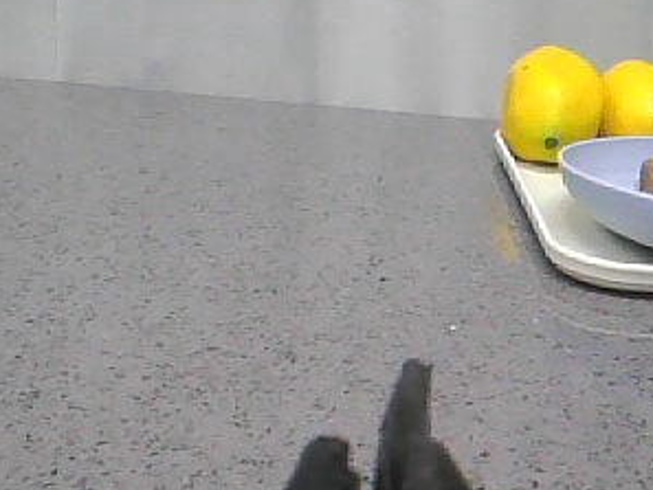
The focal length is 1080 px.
Q1. The spot at <467, 99> and the spot at <238, 236>: which one is nearer to the camera?
A1. spot at <238, 236>

Q2. Estimate how far from the lens the spot at <216, 381> is. Answer in centimeters. A rough figure will do.
A2. 36

Q3. Camera distance of the spot at <264, 379>? Answer in centimeters. A rough figure will do.
A3. 36

Q4. Tell me how far into the scene the spot at <256, 330> sits, measured from the camera. Answer in centimeters. A rough figure will do.
A4. 40

